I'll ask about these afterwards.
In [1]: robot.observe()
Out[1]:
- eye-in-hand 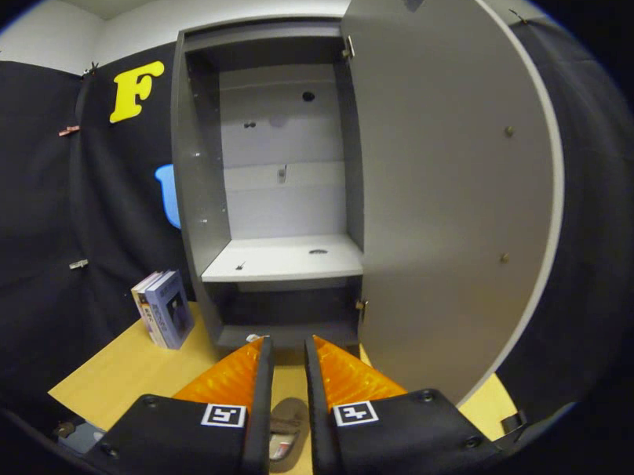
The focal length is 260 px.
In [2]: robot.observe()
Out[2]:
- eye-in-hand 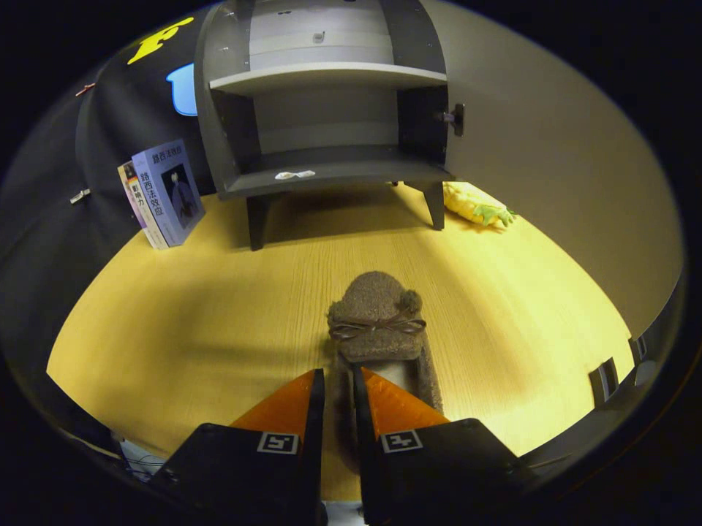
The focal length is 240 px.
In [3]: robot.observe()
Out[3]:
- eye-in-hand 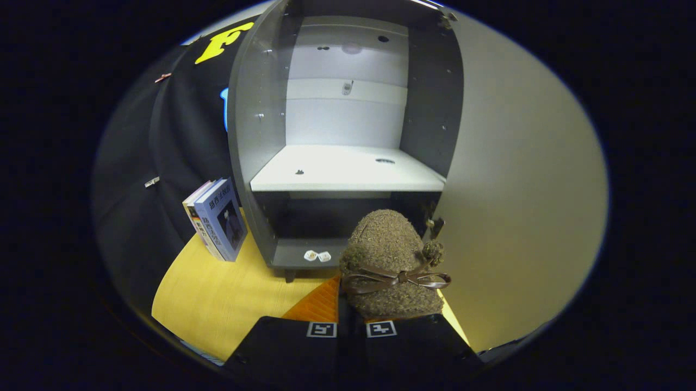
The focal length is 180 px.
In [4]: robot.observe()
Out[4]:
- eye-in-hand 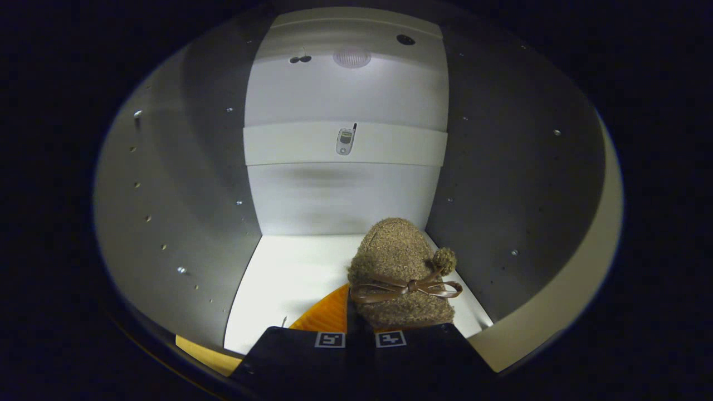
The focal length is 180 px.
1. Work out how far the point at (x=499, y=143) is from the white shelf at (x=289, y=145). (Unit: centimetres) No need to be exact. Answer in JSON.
{"value_cm": 28}
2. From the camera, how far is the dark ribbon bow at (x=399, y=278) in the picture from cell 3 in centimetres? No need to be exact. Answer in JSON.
{"value_cm": 11}
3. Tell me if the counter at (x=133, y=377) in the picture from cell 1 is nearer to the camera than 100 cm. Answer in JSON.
{"value": true}
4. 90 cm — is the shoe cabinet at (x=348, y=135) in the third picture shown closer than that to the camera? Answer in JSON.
{"value": true}
